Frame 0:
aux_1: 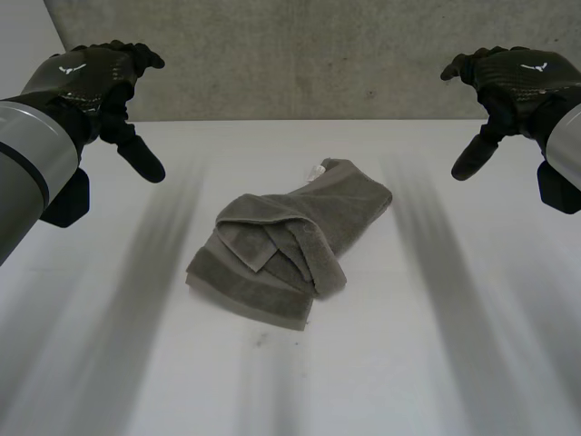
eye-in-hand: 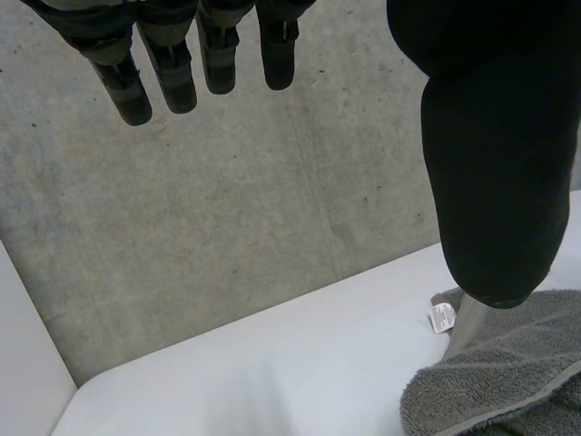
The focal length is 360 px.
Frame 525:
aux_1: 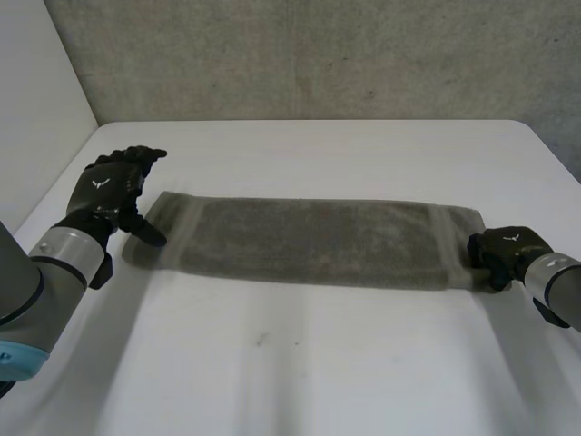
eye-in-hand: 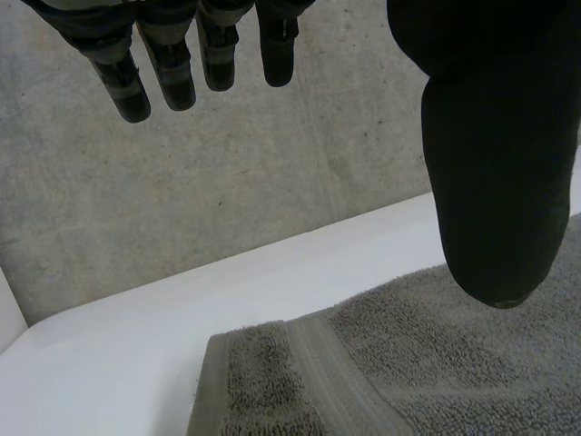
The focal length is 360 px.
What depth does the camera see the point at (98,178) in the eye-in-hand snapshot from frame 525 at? 584 millimeters
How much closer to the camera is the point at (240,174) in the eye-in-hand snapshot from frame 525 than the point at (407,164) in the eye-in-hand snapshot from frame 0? 119 millimeters
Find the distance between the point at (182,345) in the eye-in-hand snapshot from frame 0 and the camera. 703 millimeters
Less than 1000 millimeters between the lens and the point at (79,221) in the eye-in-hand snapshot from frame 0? Yes
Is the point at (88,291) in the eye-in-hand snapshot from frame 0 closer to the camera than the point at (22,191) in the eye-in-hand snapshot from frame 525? No
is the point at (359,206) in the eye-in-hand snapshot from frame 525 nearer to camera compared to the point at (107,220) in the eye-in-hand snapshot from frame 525 No
